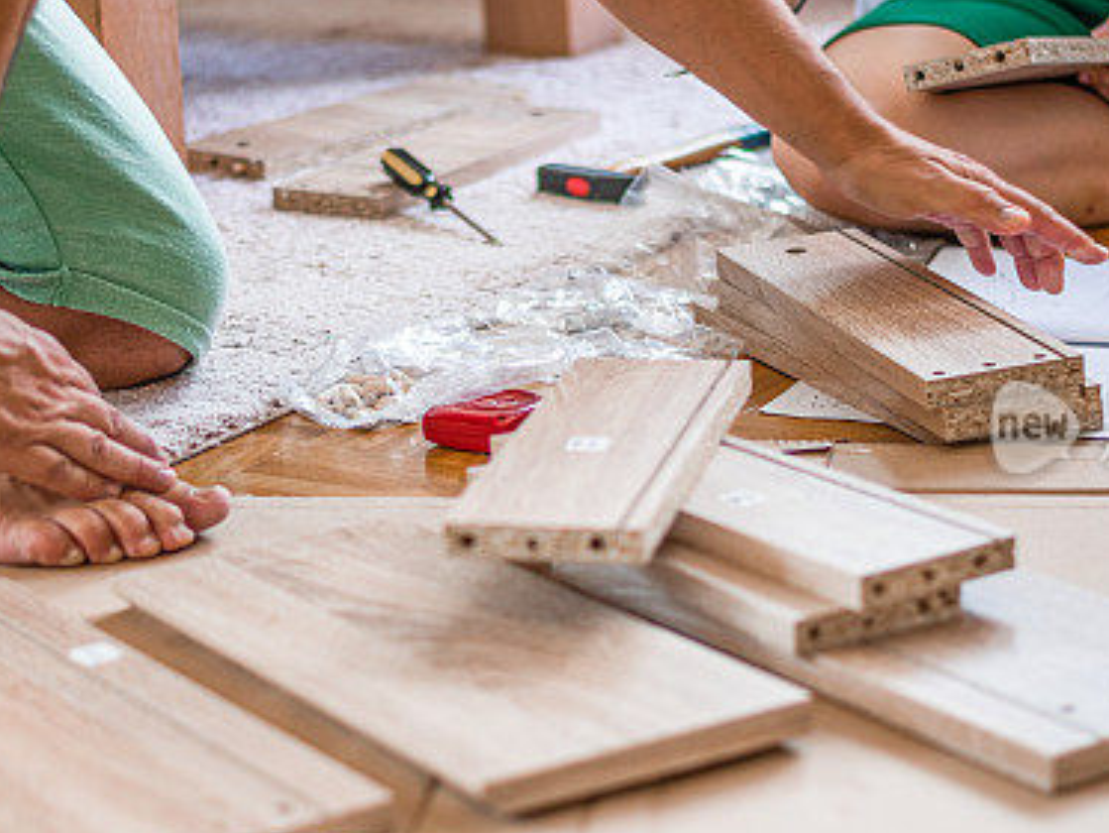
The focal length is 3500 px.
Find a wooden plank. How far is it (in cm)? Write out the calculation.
Pixel: (468, 667)
Edges: (117, 584), (795, 733)
Size in the image = √((795 − 117)² + (733 − 584)²) = 694 px
Real size ≈ 39.2 cm
Distance = focal length × real size ÷ size in the image = 3500 × 39.2 ÷ 694 = 197.7 cm
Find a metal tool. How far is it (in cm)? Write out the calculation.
Pixel: (640, 168)
Edges: (539, 191), (765, 135)
Size in the image = √((765 − 539)² + (191 − 135)²) = 233 px
Real size ≈ 20.4 cm
Distance = focal length × real size ÷ size in the image = 3500 × 20.4 ÷ 233 = 306.4 cm
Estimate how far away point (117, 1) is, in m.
3.024
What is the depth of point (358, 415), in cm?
247.9
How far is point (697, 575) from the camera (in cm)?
204.3
